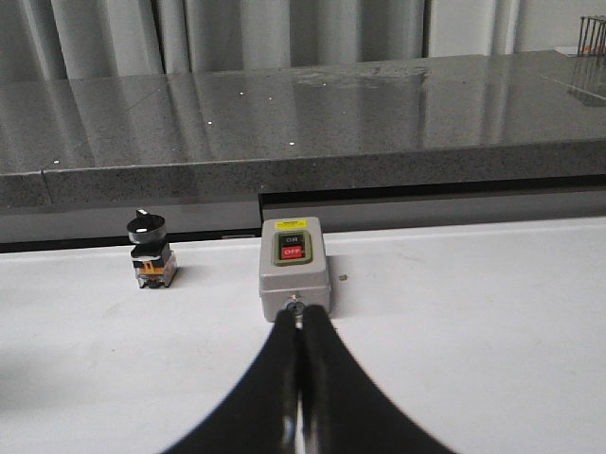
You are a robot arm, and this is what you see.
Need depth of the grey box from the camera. The grey box sits about 15.2 in away.
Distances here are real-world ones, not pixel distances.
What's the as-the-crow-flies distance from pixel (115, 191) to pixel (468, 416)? I'd say 15.5 in.
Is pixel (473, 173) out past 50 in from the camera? no
